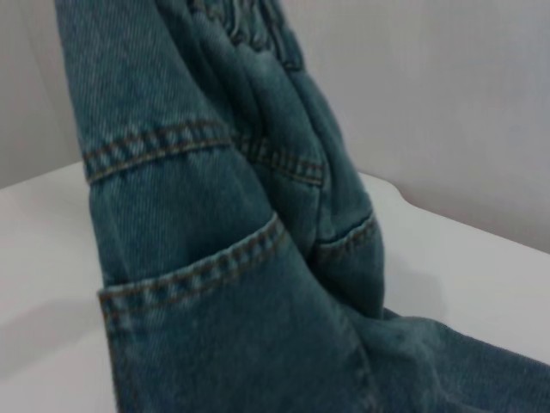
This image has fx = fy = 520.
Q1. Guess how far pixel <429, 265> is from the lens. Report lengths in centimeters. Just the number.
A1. 37

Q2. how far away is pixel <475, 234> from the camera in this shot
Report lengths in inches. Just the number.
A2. 16

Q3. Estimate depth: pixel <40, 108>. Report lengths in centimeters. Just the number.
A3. 83

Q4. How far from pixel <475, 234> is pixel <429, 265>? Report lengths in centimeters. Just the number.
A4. 6

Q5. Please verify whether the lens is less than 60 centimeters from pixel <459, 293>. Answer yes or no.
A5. yes

